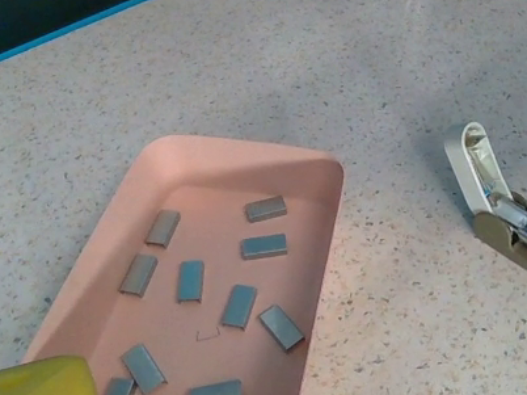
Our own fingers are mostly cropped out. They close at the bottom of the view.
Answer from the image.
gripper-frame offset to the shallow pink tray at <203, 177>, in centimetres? left 9.1 / down 7.2 / forward 24.9
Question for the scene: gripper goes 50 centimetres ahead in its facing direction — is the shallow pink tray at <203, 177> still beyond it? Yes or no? no
